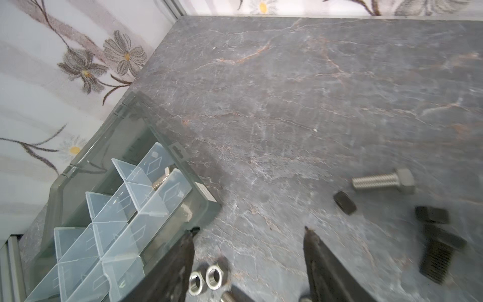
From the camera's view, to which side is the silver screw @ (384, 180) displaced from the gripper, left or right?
right
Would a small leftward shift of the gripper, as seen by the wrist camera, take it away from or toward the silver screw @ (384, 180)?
away from
